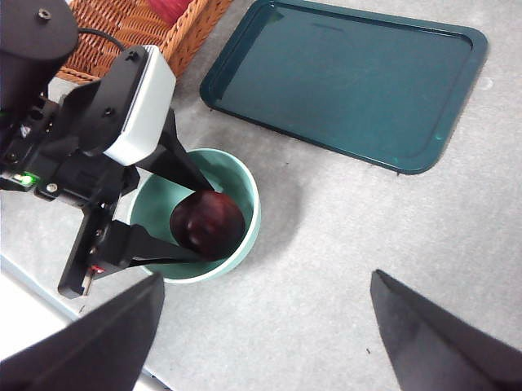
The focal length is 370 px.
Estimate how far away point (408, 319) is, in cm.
9.5
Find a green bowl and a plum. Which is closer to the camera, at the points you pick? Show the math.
Green bowl: pixel (158, 195), depth ≈ 36.0 cm
Plum: pixel (207, 220), depth ≈ 29.8 cm
Depths: 29.8 < 36.0
Closer: plum
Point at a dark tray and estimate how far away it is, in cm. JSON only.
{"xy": [367, 85], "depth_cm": 36.7}
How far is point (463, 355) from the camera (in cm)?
7.4
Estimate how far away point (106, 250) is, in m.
0.23
